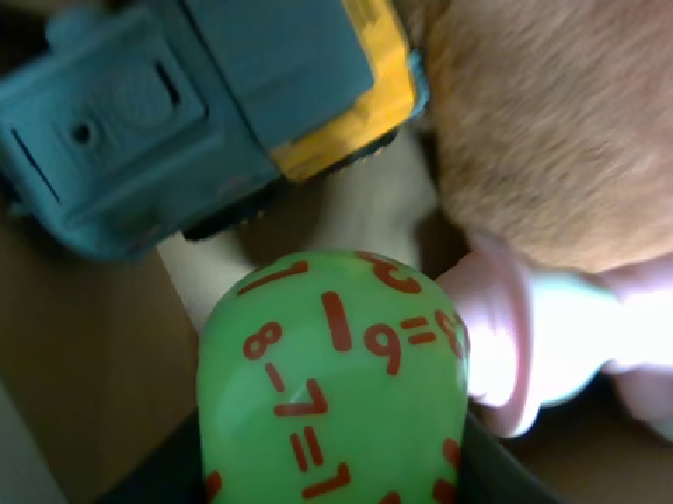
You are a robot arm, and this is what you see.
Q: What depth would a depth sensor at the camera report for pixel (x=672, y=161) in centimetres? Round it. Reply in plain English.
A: 9 cm from the camera.
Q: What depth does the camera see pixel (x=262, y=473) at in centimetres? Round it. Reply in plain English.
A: Estimated at 6 cm.
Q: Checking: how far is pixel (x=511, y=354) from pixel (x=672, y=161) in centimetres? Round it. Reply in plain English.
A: Looks like 6 cm.
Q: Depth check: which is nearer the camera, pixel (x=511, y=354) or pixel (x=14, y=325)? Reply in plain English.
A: Looks like pixel (x=14, y=325).
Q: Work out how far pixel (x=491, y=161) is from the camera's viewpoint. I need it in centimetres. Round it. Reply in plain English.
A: It's roughly 11 cm from the lens.
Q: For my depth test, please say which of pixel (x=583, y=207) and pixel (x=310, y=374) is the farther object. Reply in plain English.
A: That's pixel (x=583, y=207).
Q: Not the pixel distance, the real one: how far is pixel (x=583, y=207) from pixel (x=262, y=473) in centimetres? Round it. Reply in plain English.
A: Looks like 8 cm.
